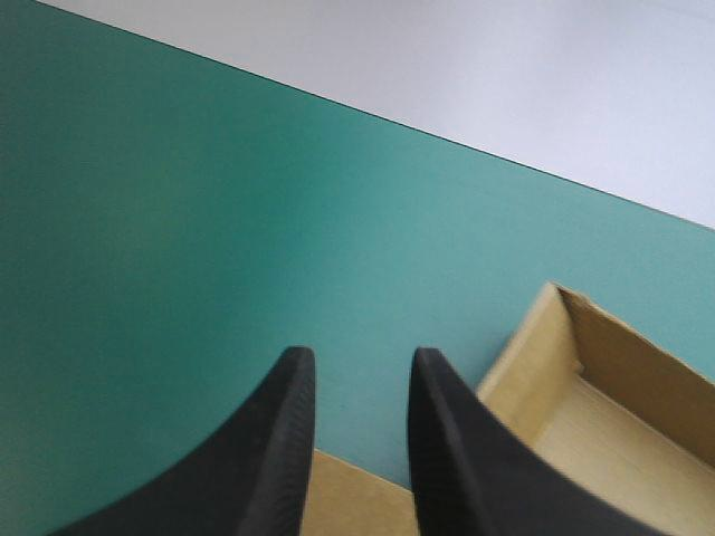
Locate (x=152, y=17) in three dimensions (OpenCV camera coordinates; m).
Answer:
(-0.265, -0.292, 0.724)

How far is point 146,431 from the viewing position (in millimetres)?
461

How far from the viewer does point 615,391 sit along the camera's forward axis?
472mm

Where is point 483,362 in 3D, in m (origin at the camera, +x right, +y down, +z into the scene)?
(0.115, 0.109, 0.501)

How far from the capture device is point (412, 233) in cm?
56.8

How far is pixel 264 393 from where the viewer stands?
0.315ft

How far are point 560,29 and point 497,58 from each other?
10.4cm

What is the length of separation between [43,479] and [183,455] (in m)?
0.109

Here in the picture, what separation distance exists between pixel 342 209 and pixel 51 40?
442 millimetres

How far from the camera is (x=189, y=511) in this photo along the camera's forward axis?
0.205 feet

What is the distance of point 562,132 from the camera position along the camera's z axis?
64.6 cm

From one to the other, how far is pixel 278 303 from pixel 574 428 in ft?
0.928

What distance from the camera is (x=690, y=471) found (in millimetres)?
456

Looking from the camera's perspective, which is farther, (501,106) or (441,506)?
(501,106)

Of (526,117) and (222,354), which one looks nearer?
(222,354)

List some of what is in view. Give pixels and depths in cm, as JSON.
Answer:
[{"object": "tray", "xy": [626, 391], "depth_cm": 45.9}]

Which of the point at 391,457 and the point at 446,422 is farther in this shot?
the point at 391,457

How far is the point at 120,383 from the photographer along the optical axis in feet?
1.576
